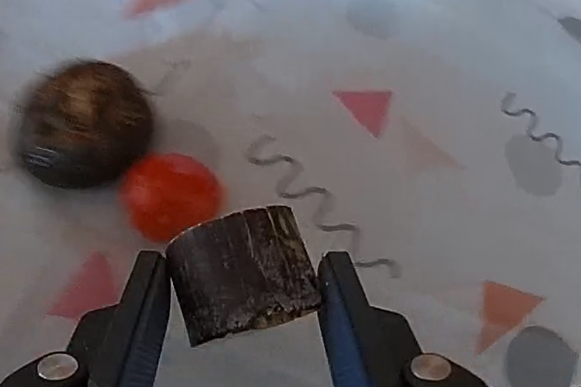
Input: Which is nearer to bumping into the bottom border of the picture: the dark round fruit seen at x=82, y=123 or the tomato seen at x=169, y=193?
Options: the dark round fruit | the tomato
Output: the tomato
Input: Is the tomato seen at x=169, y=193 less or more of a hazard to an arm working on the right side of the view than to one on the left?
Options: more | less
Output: less
